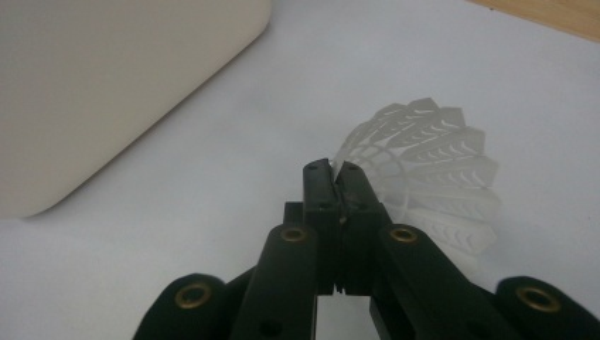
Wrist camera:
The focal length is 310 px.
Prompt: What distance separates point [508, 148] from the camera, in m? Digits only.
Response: 0.190

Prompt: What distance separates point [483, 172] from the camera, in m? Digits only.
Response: 0.137

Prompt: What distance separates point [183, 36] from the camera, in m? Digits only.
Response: 0.187

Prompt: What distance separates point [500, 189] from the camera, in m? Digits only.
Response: 0.178

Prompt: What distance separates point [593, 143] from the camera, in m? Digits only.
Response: 0.187

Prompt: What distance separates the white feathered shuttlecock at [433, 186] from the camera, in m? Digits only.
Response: 0.140

